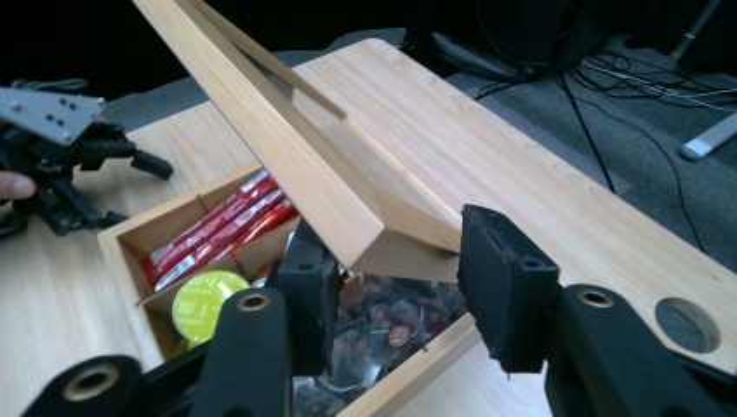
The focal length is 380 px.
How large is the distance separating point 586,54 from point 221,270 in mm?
1952

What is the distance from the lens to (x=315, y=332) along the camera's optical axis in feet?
0.246

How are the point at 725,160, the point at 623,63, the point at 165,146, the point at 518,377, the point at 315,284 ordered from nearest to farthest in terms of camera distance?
the point at 315,284 → the point at 518,377 → the point at 165,146 → the point at 725,160 → the point at 623,63

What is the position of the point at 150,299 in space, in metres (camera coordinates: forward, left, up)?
(0.260, 0.150, -0.063)

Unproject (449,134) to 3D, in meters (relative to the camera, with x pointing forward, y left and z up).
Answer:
(0.472, -0.102, 0.092)

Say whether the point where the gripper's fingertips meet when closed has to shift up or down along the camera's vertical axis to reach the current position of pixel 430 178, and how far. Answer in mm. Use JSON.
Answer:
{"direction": "up", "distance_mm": 41}

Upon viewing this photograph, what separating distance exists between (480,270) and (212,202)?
28.9cm

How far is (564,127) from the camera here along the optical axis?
146.3 cm

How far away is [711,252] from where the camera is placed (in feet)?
3.684

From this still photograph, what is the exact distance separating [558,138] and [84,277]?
1.499 metres

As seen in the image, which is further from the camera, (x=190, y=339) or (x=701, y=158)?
(x=701, y=158)

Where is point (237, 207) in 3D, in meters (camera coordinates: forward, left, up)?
(0.321, 0.111, 0.001)

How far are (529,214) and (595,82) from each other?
1.585 metres

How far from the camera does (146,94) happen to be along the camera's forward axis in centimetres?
156.0

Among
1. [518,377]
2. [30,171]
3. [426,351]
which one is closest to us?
[426,351]

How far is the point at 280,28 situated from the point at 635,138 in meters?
1.429

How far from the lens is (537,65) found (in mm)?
1545

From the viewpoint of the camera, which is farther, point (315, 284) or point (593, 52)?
point (593, 52)

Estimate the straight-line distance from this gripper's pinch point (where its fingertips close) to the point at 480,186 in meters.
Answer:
0.332

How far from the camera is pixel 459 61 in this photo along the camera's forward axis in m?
1.634

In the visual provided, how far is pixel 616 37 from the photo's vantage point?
1.848m

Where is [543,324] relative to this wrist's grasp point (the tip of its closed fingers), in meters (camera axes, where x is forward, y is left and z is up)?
(-0.040, -0.025, -0.016)

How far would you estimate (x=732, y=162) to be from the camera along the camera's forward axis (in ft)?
4.424

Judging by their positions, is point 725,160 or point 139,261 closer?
point 139,261

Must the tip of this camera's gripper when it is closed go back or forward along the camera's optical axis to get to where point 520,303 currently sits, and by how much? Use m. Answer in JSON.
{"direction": "back", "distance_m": 0.040}

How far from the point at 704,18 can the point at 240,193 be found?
2146mm

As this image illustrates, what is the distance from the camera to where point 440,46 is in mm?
1638
